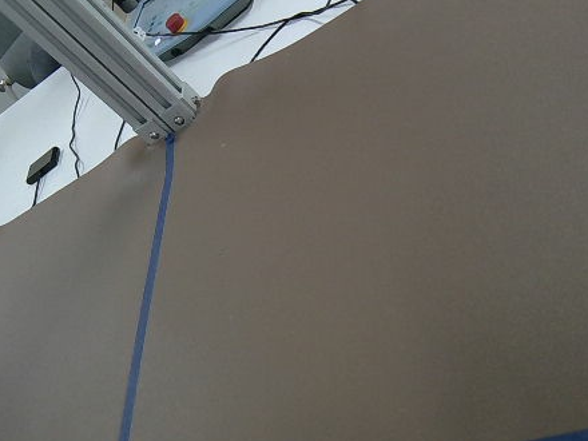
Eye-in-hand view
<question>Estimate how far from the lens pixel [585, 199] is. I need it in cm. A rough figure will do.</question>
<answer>31 cm</answer>
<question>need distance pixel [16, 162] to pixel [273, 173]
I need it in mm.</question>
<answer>919 mm</answer>
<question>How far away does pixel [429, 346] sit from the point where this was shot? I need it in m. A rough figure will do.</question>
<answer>0.31 m</answer>
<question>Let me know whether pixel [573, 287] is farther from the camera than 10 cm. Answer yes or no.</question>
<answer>yes</answer>
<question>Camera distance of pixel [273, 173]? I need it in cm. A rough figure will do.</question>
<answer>48 cm</answer>
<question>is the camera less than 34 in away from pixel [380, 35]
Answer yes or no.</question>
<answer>yes</answer>
